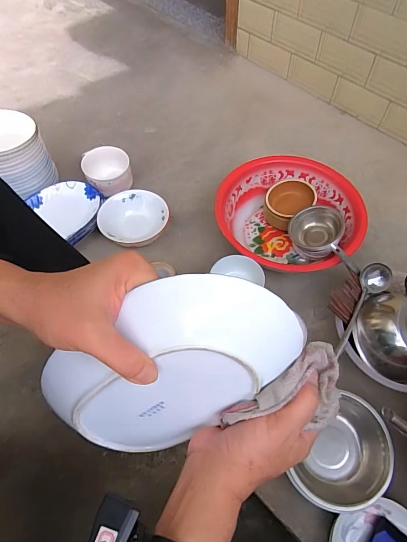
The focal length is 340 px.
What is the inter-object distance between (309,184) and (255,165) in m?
0.159

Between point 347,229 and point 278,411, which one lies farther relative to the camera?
point 347,229

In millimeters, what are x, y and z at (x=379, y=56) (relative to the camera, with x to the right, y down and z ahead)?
(567, -687, 1063)

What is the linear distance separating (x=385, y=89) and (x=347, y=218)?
1.884 feet

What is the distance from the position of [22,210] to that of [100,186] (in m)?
0.505

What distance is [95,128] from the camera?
1196 mm

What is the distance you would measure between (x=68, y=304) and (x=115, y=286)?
0.034m

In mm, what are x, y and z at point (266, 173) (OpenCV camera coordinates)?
(183, -274, 957)

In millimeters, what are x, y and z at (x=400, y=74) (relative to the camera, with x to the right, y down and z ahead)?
(628, -622, 1046)

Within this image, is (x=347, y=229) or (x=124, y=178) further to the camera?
(x=124, y=178)

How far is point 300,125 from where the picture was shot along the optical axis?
3.835ft

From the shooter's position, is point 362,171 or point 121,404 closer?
point 121,404

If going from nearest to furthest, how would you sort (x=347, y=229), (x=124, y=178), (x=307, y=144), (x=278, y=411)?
(x=278, y=411) → (x=347, y=229) → (x=124, y=178) → (x=307, y=144)

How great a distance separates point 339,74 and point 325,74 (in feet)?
0.174

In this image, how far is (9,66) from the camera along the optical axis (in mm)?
1413

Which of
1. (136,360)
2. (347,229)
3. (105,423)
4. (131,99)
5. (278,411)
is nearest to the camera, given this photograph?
(136,360)

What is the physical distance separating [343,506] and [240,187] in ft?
2.439

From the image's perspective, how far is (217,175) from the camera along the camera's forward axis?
1087mm

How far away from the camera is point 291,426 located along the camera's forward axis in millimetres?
275

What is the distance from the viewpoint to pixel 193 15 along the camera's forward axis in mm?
1672

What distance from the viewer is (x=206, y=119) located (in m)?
1.204

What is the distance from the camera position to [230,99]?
1260 mm

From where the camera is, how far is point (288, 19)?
121.8 centimetres
